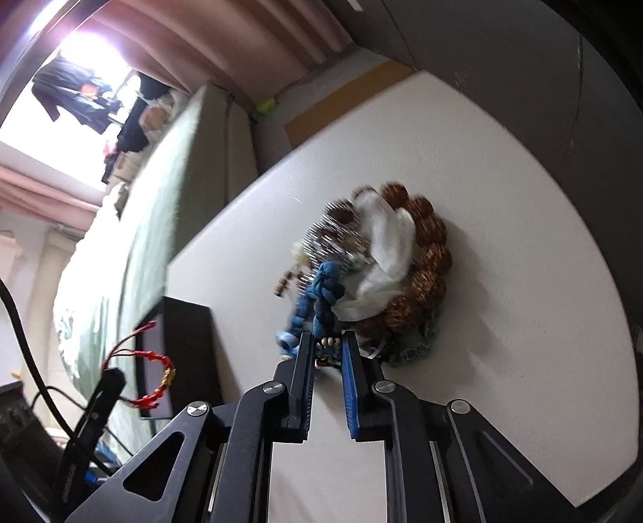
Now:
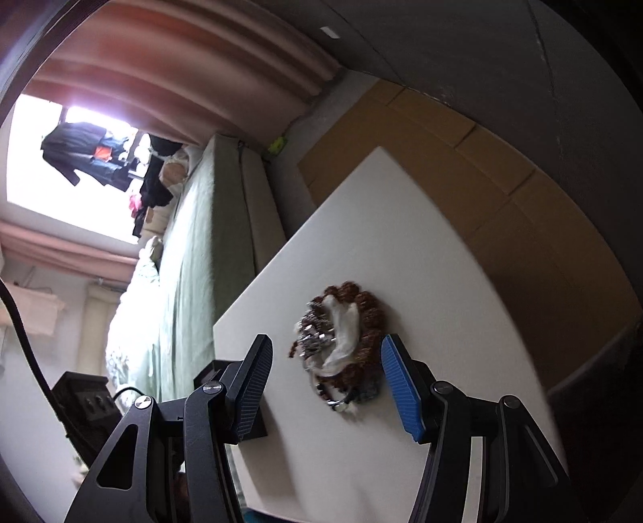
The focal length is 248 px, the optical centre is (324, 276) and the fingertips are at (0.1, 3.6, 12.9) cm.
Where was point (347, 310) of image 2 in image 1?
[397, 215]
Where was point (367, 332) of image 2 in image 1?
[428, 248]
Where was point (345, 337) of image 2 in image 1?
[392, 255]
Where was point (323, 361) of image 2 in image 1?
[351, 291]
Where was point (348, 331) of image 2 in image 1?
[398, 246]
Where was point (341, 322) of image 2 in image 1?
[387, 231]
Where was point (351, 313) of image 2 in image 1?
[404, 219]
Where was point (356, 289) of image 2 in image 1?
[405, 193]
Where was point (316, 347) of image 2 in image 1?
[340, 271]
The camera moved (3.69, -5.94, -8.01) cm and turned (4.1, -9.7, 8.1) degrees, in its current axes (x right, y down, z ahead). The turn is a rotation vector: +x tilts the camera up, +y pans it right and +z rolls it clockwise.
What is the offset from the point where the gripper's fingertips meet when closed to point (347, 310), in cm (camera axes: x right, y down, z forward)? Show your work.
In image 1: (397, 215)
Lens distortion: small
Corrected for the turn = (397, 215) rotated by (-4.1, 9.7, -8.1) degrees = (435, 217)
Disparity in y = 217 - 310 = -93 px
Pixels from centre = 217 - 276 = -59 px
Depth = (focal length * move down - pixels from centre * move ahead) / disparity = (248 * (-5.94) - (-59) * (-8.01)) / (-93) = (-1473.12 - 472.59) / (-93) = -1945.71 / (-93) = 20.9 cm
Right of the camera = (x - centre x) * depth / focal length = (347 - 324) * 20.9 / 248 = 1.9 cm
Down from the camera = (y - centre y) * depth / focal length = (310 - 276) * 20.9 / 248 = 2.9 cm
From the fingertips = (right, down, depth) - fingertips = (1.9, 2.9, 20.9) - (0.1, 3.6, 12.9) = (1.8, -0.7, 8.0) cm
Between the fingers? no
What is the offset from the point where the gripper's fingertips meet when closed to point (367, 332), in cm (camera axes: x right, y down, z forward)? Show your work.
In image 1: (428, 248)
Lens distortion: small
Corrected for the turn = (428, 248) rotated by (-4.1, 9.7, -8.1) degrees = (476, 245)
Disparity in x = 476 - 367 = 109 px
Pixels from centre = 476 - 324 = 152 px
Depth = (focal length * move right - pixels from centre * move ahead) / disparity = (248 * 3.69 - 152 * (-8.01)) / 109 = (915.12 - (-1217.52)) / 109 = 2132.64 / 109 = 19.6 cm
Right of the camera = (x - centre x) * depth / focal length = (367 - 324) * 19.6 / 248 = 3.4 cm
Down from the camera = (y - centre y) * depth / focal length = (332 - 276) * 19.6 / 248 = 4.4 cm
From the fingertips = (right, down, depth) - fingertips = (3.4, 4.4, 19.6) - (0.1, 3.6, 12.9) = (3.3, 0.8, 6.7) cm
Between the fingers? no
